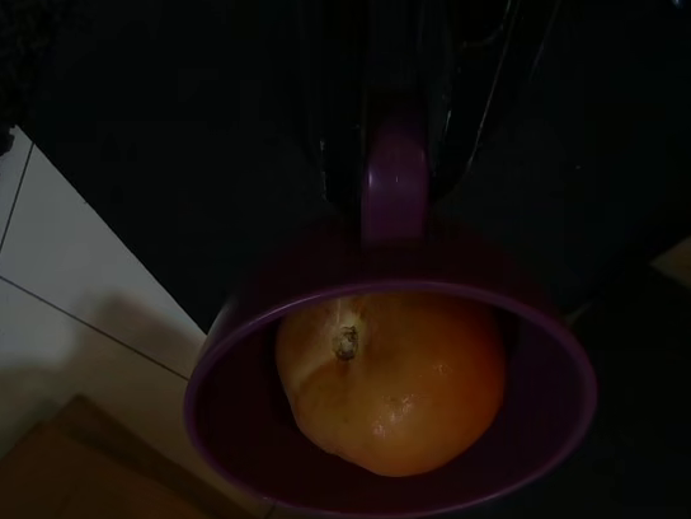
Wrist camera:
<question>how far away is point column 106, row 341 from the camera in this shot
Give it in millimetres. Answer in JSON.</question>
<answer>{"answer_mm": 717}</answer>
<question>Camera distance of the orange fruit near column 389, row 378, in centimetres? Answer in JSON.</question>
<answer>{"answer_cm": 11.3}</answer>
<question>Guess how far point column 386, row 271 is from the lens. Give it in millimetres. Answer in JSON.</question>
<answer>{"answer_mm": 80}</answer>
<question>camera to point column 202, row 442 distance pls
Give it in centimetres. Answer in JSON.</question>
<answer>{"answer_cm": 12.0}</answer>
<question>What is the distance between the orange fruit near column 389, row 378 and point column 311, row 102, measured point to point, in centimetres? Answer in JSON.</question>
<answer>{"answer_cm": 6.6}</answer>
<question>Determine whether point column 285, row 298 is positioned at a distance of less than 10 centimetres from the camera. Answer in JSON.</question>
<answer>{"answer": true}</answer>
